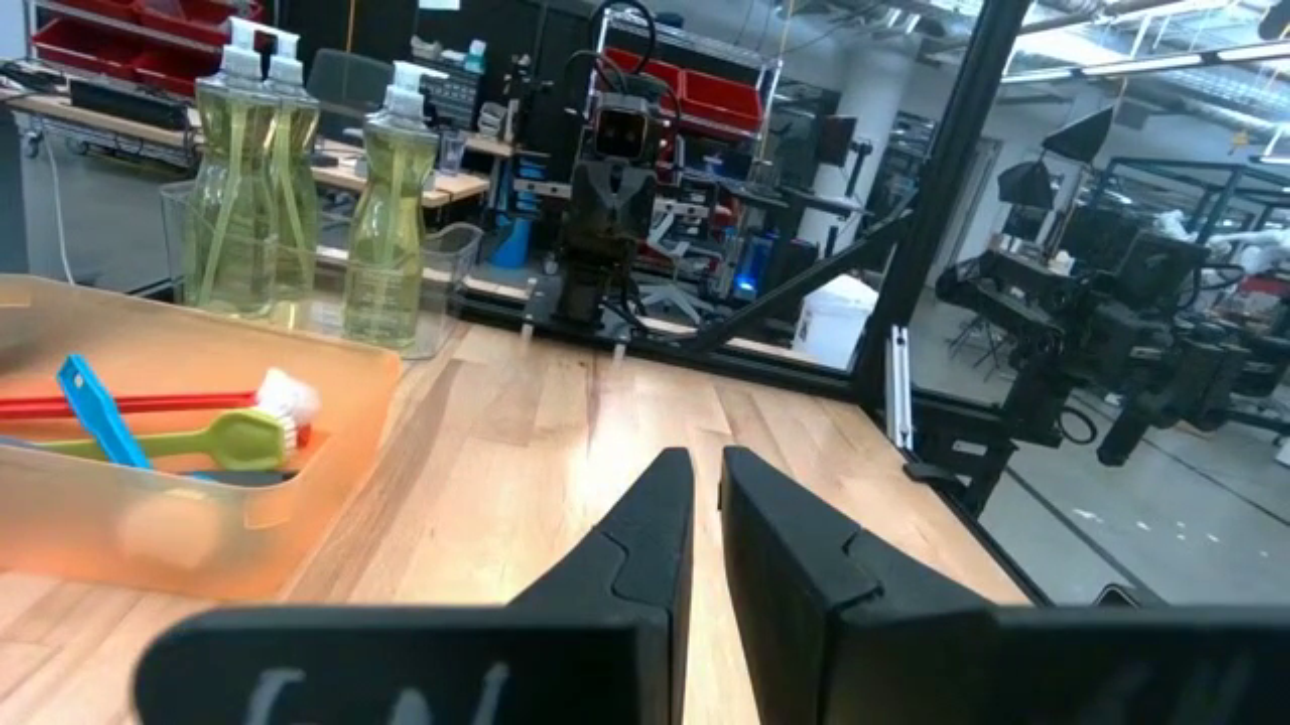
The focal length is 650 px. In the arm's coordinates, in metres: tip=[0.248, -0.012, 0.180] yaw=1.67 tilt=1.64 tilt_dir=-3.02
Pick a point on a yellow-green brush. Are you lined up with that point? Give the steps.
Yellow-green brush: at (204, 442)
Spot straight below the gripper: below the image
Offset right in the image: about -0.238 m
Offset up in the image: about 0.249 m
Image right, in the arm's axes = (cos(yaw), sin(yaw)) = (cos(1.67), sin(1.67)) = (-0.099, 0.995)
Image up, in the arm's axes = (-sin(yaw), cos(yaw)) = (-0.995, -0.099)
Move = offset right * image right + offset up * image up = -0.238 * (-0.099, 0.995) + 0.249 * (-0.995, -0.099) = (-0.224, -0.261) m
New position = tip + move = (0.248, -0.012) + (-0.224, -0.261) = (0.024, -0.273) m
Distance to move = sqrt((-0.224)^2 + (-0.261)^2) = 0.344 m
Lined up (within 0.02 m)? 0.344 >= 0.02, so no
